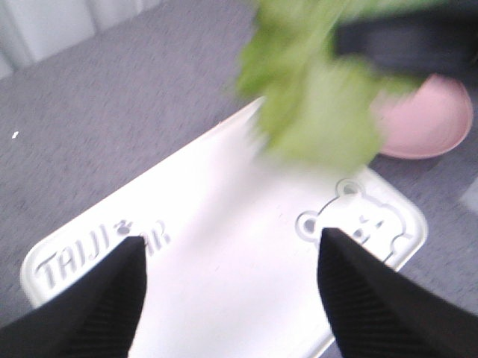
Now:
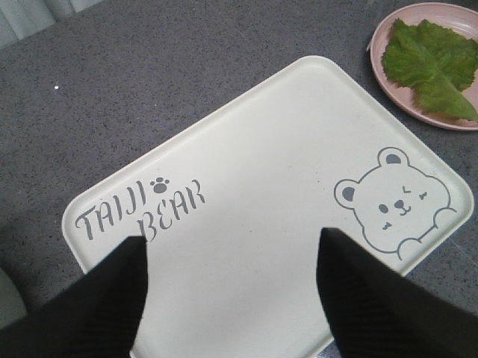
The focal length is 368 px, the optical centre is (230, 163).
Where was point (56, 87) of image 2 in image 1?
[14, 135]
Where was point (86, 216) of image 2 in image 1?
[47, 263]
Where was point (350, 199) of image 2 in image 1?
[312, 231]
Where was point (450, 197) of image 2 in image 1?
[405, 223]
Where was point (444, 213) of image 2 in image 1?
[400, 240]
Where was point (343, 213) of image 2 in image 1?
[307, 245]
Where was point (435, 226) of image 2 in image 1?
[393, 252]
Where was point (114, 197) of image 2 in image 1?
[77, 242]
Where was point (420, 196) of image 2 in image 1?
[378, 224]
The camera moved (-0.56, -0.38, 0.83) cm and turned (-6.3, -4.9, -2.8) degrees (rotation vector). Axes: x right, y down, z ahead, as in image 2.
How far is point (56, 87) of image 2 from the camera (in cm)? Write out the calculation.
Match in image 1: (14, 135)
Lens distortion: small
Corrected for the turn = (14, 135) rotated by (6.3, 4.9, 2.8) degrees = (54, 86)
Disparity in x = 54 - 56 = -2 px, too small to triangulate
Depth by eye ≈ 48.1 cm
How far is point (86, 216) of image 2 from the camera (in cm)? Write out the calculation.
Match in image 1: (47, 263)
Lens distortion: small
Corrected for the turn = (47, 263) rotated by (6.3, 4.9, 2.8) degrees = (85, 210)
Disparity in y = 210 - 216 = -6 px, too small to triangulate
Depth by eye ≈ 39.8 cm
